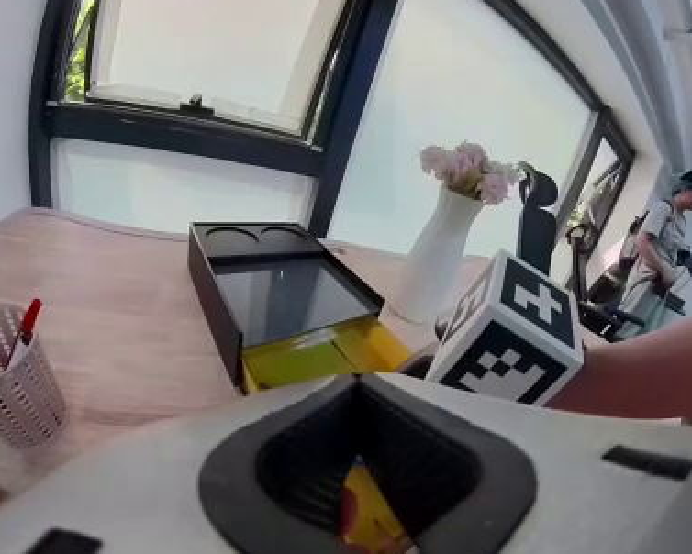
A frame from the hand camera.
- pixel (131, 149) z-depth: 65.7 centimeters
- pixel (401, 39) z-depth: 76.3 centimeters
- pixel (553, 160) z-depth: 136.7 centimeters
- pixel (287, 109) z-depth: 90.3 centimeters
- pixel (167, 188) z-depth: 77.1 centimeters
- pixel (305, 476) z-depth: 8.0 centimeters
